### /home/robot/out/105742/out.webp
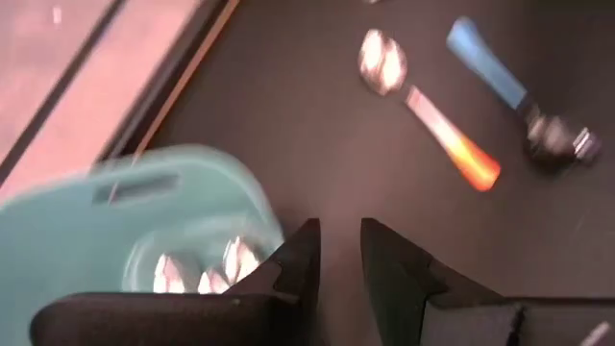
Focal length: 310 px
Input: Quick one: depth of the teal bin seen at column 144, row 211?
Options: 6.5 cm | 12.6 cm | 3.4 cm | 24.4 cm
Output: 24.4 cm
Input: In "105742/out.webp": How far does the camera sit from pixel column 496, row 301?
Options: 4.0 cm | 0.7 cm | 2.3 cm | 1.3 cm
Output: 4.0 cm
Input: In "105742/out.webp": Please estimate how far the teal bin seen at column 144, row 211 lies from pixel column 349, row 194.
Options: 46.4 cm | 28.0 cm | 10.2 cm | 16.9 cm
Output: 16.9 cm
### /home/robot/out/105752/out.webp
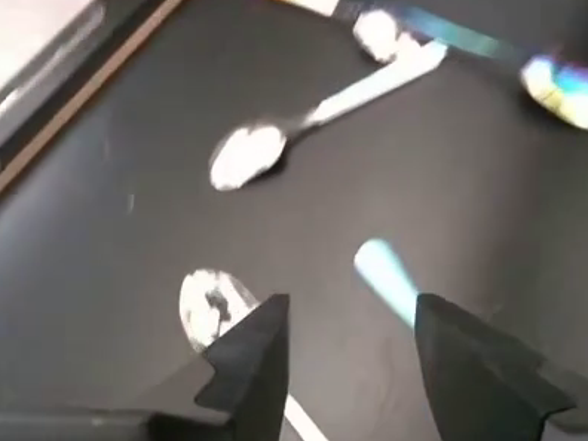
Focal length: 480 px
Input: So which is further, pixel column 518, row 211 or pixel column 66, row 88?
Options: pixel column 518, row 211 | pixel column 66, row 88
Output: pixel column 66, row 88
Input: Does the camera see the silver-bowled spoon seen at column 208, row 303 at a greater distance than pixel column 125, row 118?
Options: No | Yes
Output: No
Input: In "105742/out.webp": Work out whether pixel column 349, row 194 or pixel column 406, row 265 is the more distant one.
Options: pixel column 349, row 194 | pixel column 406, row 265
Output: pixel column 349, row 194
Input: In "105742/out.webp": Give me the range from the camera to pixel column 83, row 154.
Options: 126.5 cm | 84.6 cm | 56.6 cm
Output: 126.5 cm
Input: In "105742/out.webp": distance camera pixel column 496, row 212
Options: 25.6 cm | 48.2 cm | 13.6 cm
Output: 25.6 cm
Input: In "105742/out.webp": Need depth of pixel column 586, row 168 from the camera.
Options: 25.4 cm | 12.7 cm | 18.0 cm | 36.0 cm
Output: 25.4 cm
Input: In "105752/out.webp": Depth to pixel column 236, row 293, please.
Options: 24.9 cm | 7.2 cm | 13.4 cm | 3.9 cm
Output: 24.9 cm
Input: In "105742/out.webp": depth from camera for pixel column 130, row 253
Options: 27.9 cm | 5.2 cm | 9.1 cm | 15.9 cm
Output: 27.9 cm
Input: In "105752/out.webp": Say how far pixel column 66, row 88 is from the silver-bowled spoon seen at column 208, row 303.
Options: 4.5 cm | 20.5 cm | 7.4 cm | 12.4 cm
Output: 20.5 cm
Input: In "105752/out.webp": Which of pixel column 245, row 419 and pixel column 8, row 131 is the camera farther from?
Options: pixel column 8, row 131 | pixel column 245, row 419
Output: pixel column 8, row 131
